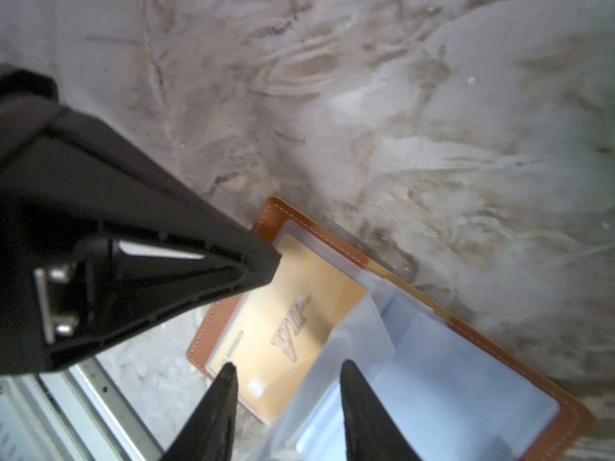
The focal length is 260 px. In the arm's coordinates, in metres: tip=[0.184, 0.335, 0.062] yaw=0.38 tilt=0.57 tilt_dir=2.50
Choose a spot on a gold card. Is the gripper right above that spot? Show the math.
Gold card: pixel (285, 319)
Spot straight below the gripper: (310, 335)
Offset right in the image ≈ -0.014 m
Offset up in the image ≈ 0.006 m
Image right, in the arm's axes = (cos(yaw), sin(yaw)) = (cos(0.38), sin(0.38)) = (0.929, 0.371)
Image up, in the arm's axes = (-sin(yaw), cos(yaw)) = (-0.371, 0.929)
Move = offset right × image right + offset up × image up = -0.014 × (0.929, 0.371) + 0.006 × (-0.371, 0.929) = (-0.015, 0.000) m
New position = tip + move = (0.184, 0.335) + (-0.015, 0.000) = (0.169, 0.335) m
Length of the move = √((-0.015)² + 0.000²) = 0.015 m
Lined up (within 0.02 m)? 0.015 < 0.02, so yes
